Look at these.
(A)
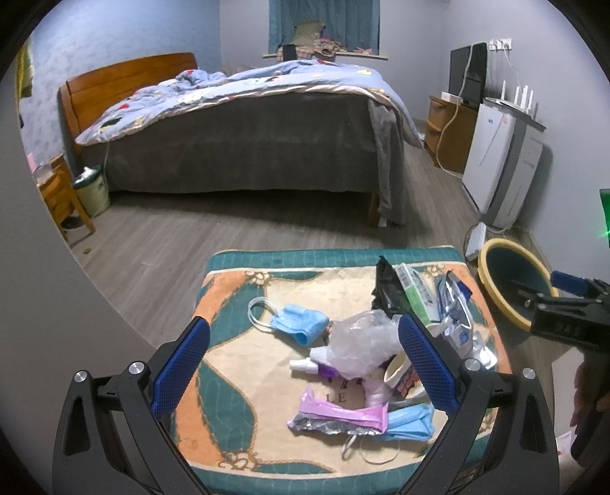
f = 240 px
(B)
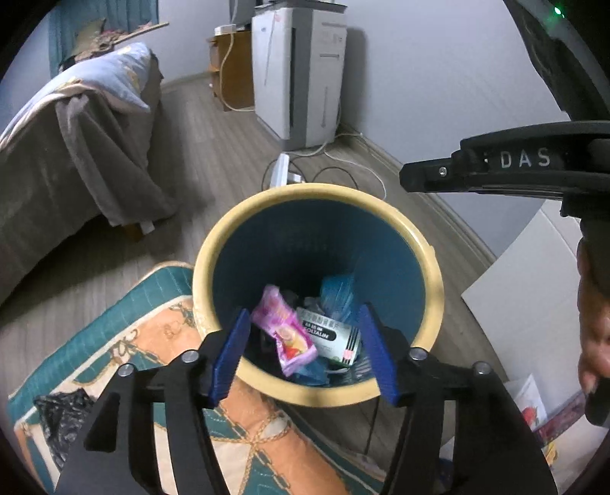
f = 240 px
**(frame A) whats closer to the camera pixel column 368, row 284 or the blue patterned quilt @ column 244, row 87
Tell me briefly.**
Pixel column 368, row 284, it seems.

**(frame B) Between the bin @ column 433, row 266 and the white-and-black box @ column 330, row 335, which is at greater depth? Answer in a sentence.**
The white-and-black box is deeper.

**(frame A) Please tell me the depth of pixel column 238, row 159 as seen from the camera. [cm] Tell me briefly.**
About 81.8 centimeters from the camera.

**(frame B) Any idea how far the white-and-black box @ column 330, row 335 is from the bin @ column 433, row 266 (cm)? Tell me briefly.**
Close to 22.1 centimeters.

